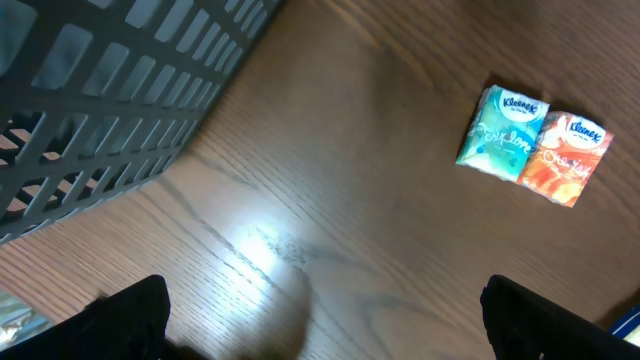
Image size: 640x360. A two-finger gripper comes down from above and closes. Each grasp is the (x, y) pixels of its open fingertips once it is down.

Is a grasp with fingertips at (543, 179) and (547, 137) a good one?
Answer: No

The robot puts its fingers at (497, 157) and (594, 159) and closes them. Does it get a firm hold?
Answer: No

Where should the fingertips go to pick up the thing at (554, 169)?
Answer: [[512, 192], [554, 107]]

